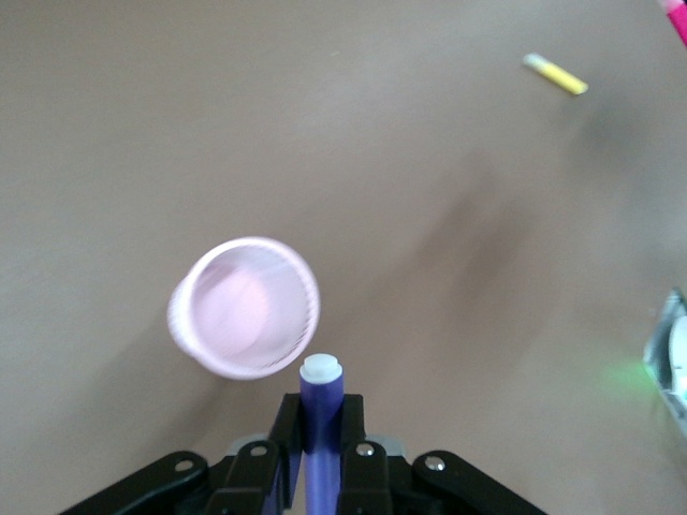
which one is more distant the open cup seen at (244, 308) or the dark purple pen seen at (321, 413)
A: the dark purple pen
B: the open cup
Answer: B
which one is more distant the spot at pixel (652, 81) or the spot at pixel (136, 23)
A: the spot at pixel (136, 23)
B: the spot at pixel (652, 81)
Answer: B
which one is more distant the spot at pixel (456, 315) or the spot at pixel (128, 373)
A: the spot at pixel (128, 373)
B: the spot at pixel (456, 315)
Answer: B
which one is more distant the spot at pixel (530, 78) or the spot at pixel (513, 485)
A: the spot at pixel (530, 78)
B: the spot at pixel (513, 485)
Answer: A
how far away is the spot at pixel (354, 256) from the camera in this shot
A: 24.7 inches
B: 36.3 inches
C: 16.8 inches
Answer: C
